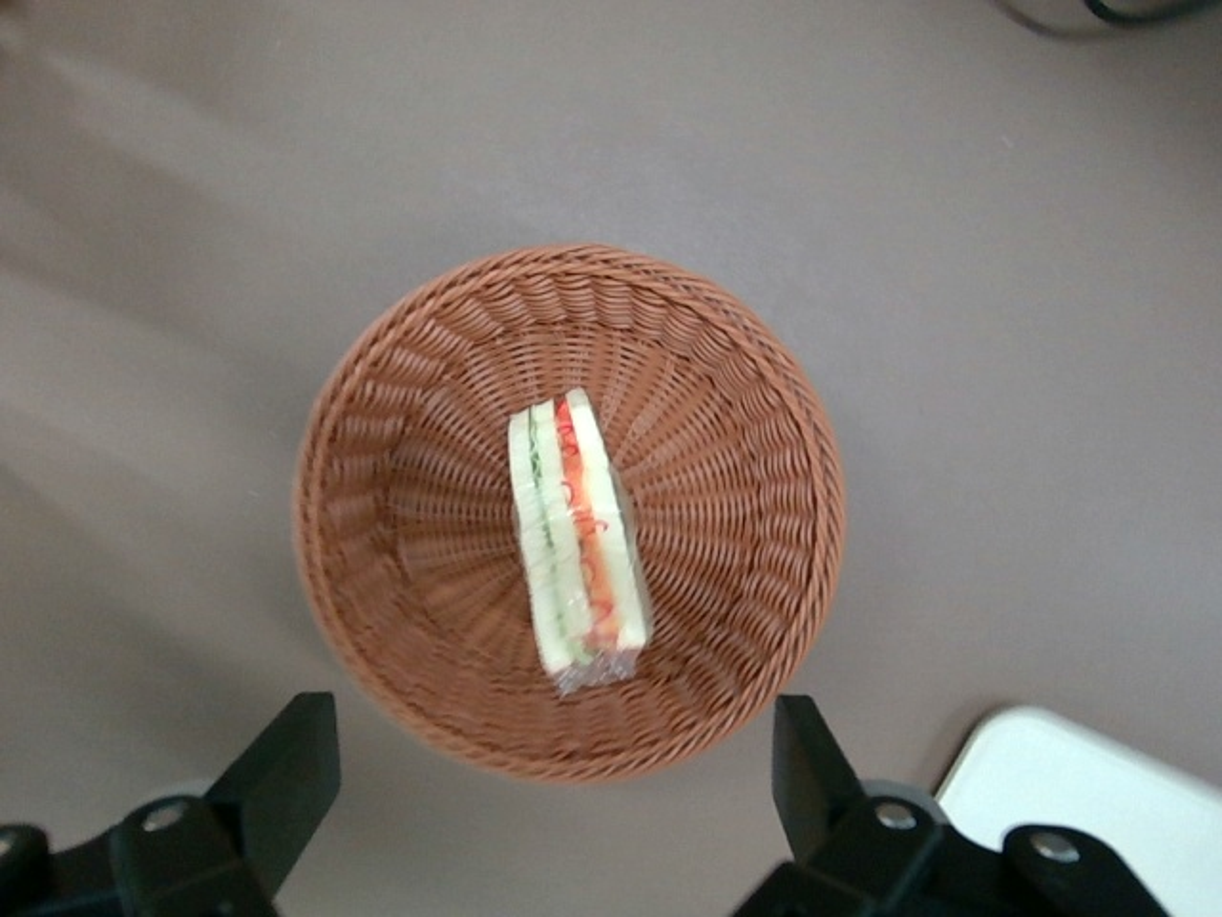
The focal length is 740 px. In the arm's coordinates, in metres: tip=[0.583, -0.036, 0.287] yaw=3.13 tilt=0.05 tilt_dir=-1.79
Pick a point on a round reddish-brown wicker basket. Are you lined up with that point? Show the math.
Round reddish-brown wicker basket: pixel (715, 425)
Spot straight below the gripper: (584, 531)
Gap right in the picture ≈ 0.073 m
Gap up in the picture ≈ 0.045 m
Picture right, in the arm's axes = (cos(yaw), sin(yaw)) = (cos(3.13), sin(3.13)) = (-1.000, 0.012)
Picture up, in the arm's axes = (-sin(yaw), cos(yaw)) = (-0.012, -1.000)
Move = gap right * picture right + gap up * picture up = 0.073 * (-1.000, 0.012) + 0.045 * (-0.012, -1.000) = (-0.074, -0.044) m
Goal = tip + move = (0.583, -0.036) + (-0.074, -0.044) = (0.509, -0.080) m
Distance to move = sqrt((-0.074)^2 + (-0.044)^2) = 0.086 m
Lined up (within 0.02 m)? 0.086 >= 0.02, so no
